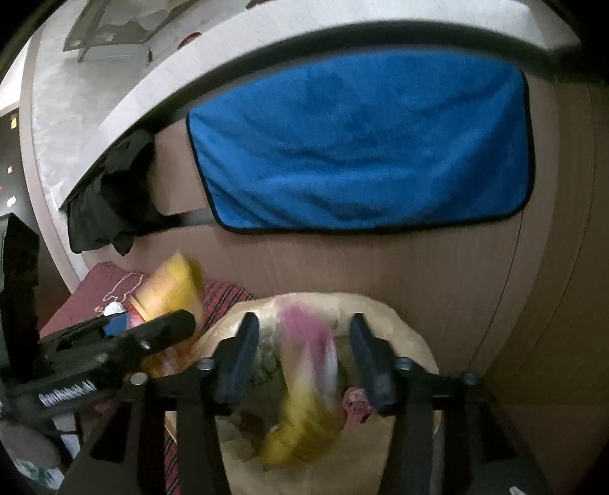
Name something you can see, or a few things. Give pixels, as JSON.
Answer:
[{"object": "yellow wrapper", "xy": [171, 289]}]

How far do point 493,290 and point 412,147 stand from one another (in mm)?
195

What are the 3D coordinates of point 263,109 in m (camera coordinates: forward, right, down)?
(0.187, -0.038, -0.140)

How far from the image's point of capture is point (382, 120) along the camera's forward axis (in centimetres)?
16.0

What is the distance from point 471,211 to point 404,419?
0.20 metres

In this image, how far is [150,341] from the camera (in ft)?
0.33

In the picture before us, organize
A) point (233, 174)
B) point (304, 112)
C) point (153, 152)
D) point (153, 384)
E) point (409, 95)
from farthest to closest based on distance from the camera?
1. point (153, 152)
2. point (233, 174)
3. point (304, 112)
4. point (409, 95)
5. point (153, 384)

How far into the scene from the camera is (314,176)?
0.20 meters

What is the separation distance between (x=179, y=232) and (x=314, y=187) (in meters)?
0.25

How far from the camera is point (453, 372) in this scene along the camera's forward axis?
0.31 metres

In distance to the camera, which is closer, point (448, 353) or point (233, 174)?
point (233, 174)

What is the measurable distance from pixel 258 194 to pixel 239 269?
13.4cm

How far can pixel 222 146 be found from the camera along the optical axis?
0.22 metres

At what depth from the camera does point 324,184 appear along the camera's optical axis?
0.20 meters

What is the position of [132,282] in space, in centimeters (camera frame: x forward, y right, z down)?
(42.8, -38.7, 5.6)

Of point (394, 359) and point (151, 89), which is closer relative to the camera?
point (394, 359)

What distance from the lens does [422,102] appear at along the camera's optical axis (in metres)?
0.14

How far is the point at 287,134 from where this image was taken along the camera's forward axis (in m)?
0.19
